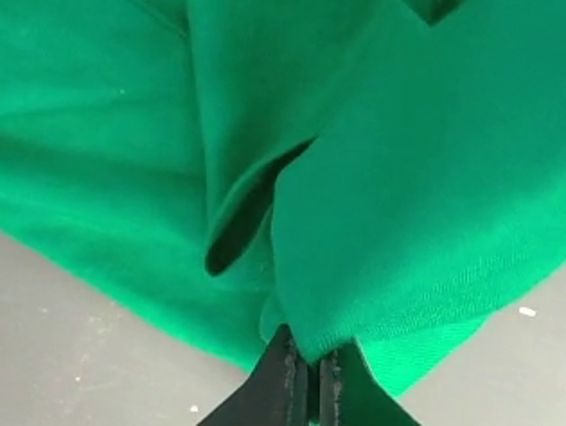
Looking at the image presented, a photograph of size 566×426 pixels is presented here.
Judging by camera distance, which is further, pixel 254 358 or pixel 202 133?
pixel 254 358

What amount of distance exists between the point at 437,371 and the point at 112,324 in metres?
0.13

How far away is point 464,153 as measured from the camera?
0.14 metres

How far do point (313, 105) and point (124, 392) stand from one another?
0.408 ft

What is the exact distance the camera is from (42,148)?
0.21m

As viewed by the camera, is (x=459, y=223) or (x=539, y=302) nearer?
(x=459, y=223)

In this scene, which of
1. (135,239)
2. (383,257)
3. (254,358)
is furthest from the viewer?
(254,358)

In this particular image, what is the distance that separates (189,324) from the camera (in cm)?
24.7

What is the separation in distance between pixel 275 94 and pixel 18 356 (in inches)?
4.90

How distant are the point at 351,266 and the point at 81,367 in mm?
149

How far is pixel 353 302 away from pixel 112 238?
12.1 centimetres

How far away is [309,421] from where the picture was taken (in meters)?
0.10

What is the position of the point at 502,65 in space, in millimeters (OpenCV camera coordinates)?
(47, -31, 150)

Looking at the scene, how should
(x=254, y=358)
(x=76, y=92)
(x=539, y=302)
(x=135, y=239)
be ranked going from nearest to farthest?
(x=76, y=92) < (x=135, y=239) < (x=254, y=358) < (x=539, y=302)

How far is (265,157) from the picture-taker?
0.720ft

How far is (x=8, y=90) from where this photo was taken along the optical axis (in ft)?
0.66

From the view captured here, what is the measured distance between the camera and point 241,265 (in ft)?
0.76

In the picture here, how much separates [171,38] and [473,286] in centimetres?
12.4

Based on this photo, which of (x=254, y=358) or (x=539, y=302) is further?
(x=539, y=302)

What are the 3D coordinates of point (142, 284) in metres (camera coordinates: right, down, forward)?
(-0.047, 0.024, 0.239)

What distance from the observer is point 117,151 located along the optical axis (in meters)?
0.22

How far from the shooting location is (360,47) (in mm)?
223

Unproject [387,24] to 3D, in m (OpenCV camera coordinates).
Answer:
(0.033, -0.059, 0.222)
